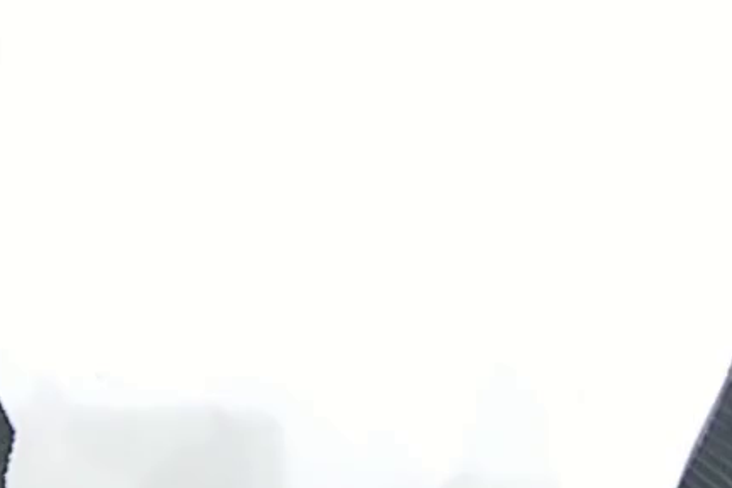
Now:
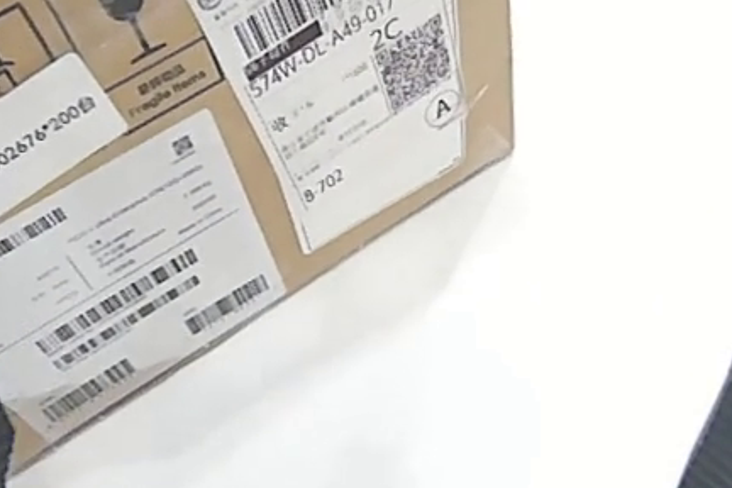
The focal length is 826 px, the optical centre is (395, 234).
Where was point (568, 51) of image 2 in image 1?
out of view
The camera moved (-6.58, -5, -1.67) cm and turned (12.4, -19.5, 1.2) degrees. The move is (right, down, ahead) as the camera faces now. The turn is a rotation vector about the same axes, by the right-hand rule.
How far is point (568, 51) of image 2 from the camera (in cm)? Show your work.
Match in image 1: out of view, so can't triangulate
Depth by eye ≈ 36.8 cm
